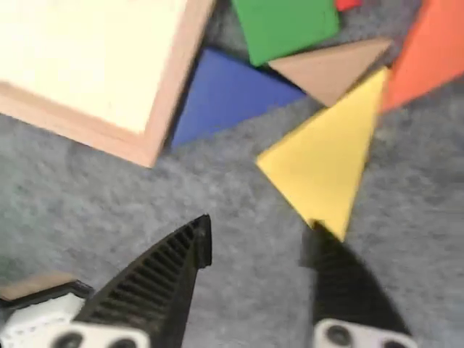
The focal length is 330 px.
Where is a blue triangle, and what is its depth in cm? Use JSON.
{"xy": [225, 94], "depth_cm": 14.5}
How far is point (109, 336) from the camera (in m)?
0.07
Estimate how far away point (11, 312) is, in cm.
22.5
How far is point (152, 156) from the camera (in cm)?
15.6
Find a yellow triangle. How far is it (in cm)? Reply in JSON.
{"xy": [326, 163], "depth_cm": 16.0}
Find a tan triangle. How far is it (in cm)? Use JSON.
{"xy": [329, 65], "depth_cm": 13.6}
